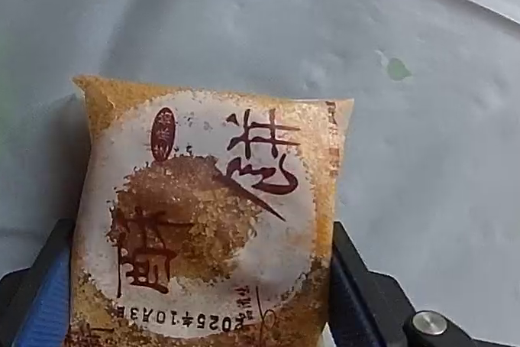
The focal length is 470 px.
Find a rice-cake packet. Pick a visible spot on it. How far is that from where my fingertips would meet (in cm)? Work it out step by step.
Where the fingertips would meet: pixel (201, 233), depth ~ 12.9 cm
Rice-cake packet: pixel (201, 241), depth ~ 9.8 cm
Forward = object depth - fingertip depth = 9.8 - 12.9 = -3.1 cm
Right of the fingertips ~ 0.0 cm
Down from the fingertips ~ -0.7 cm
Distance = sqrt(forward**2 + right**2 + down**2) = sqrt((-3.1)**2 + 0.0**2 + (-0.7)**2) = 3.2 cm
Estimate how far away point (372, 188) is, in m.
0.127
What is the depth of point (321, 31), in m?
0.139
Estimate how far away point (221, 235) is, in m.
0.099
